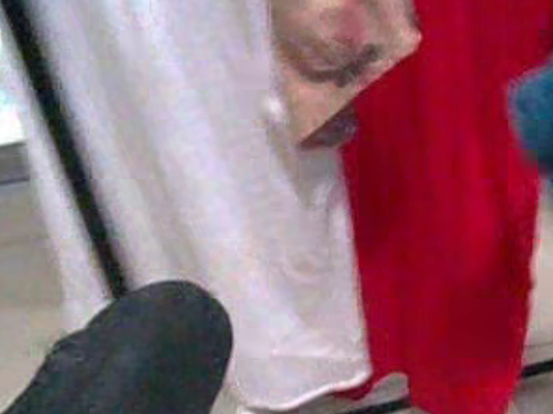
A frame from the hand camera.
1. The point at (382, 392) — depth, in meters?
0.910 meters
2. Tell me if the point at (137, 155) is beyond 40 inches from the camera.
no
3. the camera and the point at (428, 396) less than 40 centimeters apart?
no
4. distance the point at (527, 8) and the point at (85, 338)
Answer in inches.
19.1 inches
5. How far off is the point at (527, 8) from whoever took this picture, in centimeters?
50.7 centimeters
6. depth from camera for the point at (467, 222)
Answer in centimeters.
63.8 centimeters
